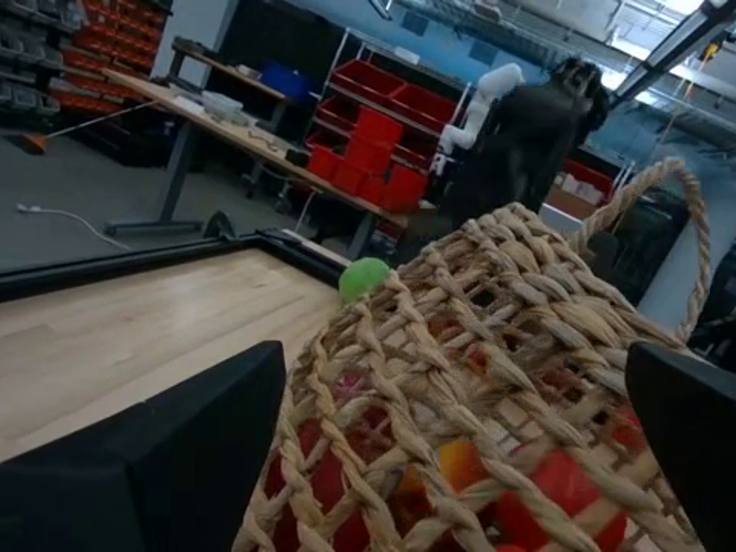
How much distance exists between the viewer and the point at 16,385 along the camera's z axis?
34.7cm

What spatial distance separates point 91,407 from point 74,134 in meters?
4.225

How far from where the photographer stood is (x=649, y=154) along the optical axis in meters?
4.260

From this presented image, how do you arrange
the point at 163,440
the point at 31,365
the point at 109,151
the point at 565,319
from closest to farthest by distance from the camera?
the point at 163,440 → the point at 565,319 → the point at 31,365 → the point at 109,151

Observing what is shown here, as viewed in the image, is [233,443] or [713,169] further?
[713,169]

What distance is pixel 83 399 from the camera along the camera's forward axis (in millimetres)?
358

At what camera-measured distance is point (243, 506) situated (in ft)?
0.297

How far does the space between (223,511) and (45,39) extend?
433.1cm

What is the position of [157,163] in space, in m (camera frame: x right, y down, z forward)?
(-1.643, -0.886, 4.091)

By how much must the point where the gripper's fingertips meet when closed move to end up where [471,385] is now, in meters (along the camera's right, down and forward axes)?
(0.018, 0.022, 0.078)

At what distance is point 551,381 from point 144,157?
14.057ft

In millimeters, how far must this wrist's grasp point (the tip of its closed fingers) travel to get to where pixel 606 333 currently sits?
102

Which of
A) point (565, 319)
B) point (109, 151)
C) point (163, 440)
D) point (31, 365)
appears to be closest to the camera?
point (163, 440)

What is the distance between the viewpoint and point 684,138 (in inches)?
162.72

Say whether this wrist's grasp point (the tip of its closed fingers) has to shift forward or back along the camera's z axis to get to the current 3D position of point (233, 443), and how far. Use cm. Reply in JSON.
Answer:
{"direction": "back", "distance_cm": 2.2}

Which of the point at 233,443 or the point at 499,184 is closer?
the point at 233,443

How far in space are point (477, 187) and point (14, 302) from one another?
0.393 m

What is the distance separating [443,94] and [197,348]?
382.9cm

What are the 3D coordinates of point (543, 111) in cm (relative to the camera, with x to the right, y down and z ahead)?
(16.9, -15.8, 46.2)

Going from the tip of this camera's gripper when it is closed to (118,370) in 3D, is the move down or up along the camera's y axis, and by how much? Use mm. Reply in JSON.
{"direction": "down", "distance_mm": 52}

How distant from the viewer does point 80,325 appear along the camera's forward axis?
1.418 feet

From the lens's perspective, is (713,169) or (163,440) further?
(713,169)

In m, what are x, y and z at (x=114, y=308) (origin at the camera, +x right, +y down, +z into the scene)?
(-0.230, 0.030, 0.477)

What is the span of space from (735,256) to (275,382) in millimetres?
5370

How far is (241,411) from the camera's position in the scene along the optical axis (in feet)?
0.288

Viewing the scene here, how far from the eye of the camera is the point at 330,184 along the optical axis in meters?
2.328

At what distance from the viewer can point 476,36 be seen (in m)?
4.337
